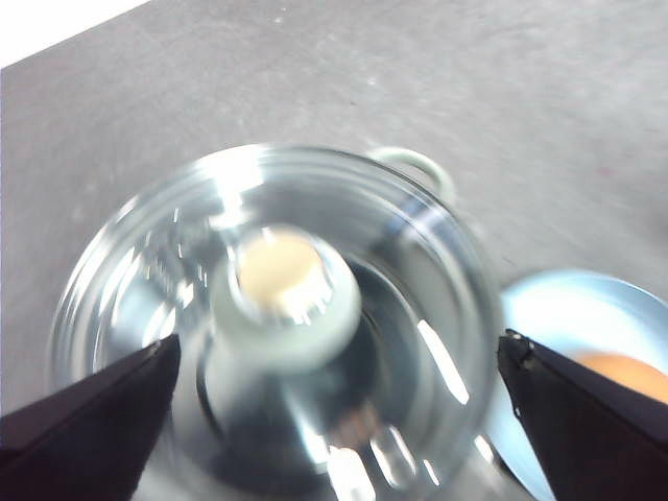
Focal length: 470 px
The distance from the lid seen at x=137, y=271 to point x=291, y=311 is 12 cm.
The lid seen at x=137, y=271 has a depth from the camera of 28 cm.
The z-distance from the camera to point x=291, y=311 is 21 cm.
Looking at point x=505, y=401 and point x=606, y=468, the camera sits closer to point x=606, y=468.
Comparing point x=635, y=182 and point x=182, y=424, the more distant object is point x=635, y=182.
